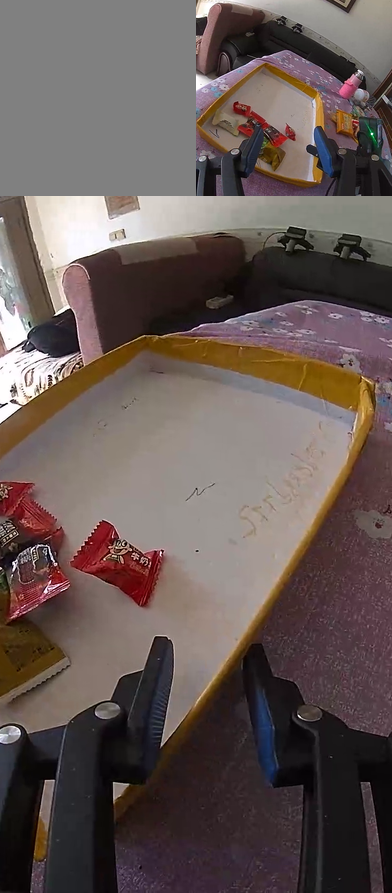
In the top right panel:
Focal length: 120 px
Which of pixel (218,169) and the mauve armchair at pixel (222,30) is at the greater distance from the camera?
mauve armchair at pixel (222,30)
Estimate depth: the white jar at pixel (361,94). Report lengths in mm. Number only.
722
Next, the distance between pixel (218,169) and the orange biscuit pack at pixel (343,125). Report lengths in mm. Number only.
396
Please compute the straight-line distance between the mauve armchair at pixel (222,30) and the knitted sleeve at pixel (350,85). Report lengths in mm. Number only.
1339
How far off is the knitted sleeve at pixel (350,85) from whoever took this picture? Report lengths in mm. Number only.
598
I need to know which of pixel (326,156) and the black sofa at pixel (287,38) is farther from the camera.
black sofa at pixel (287,38)
